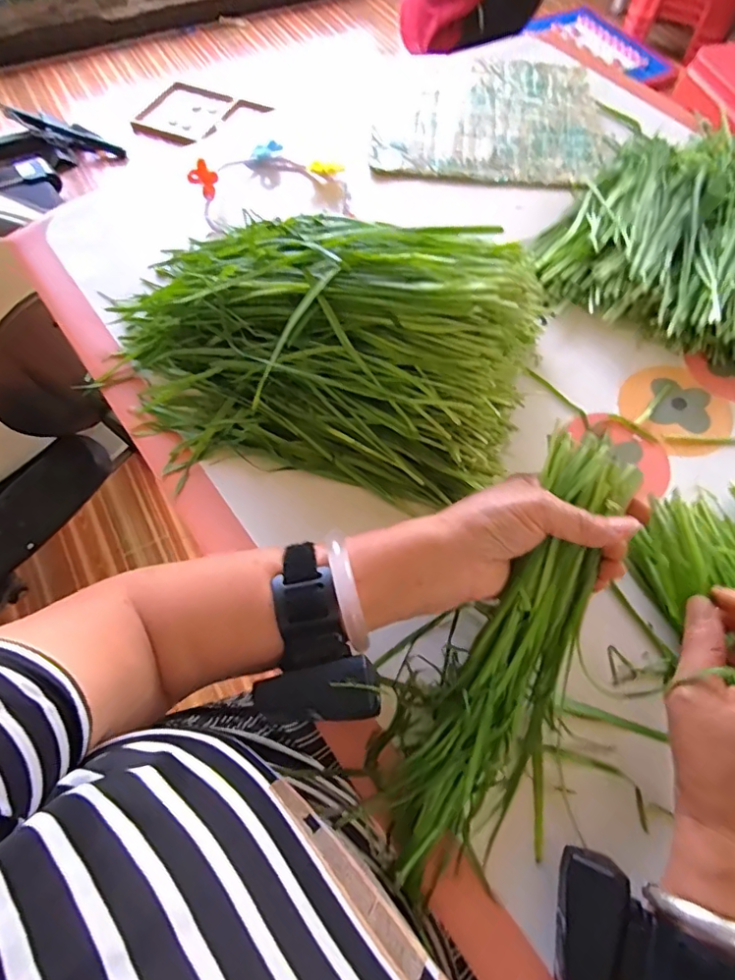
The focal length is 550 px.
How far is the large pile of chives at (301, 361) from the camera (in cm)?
42.6
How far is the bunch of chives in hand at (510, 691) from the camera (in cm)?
34.7
